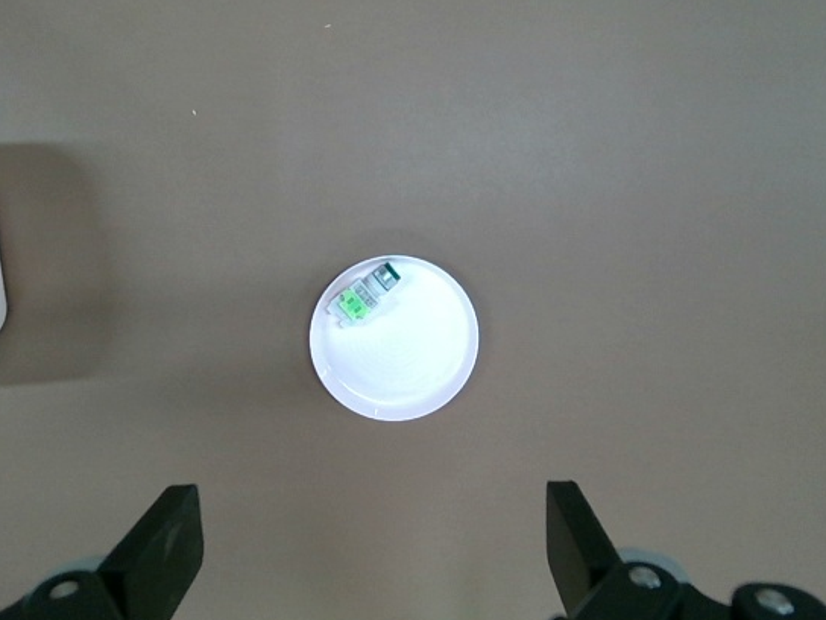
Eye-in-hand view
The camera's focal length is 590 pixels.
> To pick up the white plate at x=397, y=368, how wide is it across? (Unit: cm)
18.4 cm
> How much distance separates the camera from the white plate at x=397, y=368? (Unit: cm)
66.2 cm
